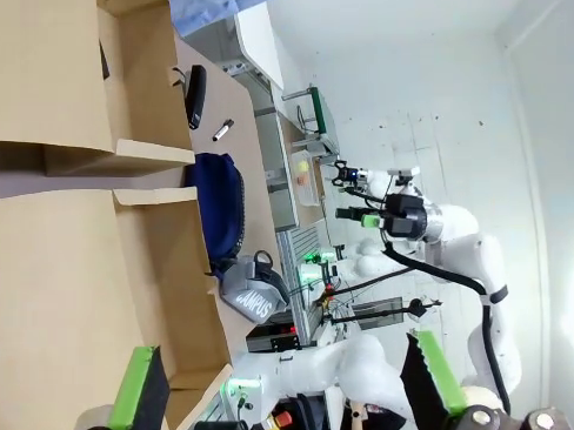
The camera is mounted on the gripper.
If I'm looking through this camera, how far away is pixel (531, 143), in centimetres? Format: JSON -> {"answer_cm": 307.9}
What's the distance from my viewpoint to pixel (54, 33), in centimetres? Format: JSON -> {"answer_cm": 28.4}
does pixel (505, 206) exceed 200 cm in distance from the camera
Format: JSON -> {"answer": true}
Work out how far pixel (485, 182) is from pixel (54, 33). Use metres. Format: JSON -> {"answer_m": 3.562}
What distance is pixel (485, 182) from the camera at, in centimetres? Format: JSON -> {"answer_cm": 332.6}
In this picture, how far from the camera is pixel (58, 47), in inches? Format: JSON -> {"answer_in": 11.3}
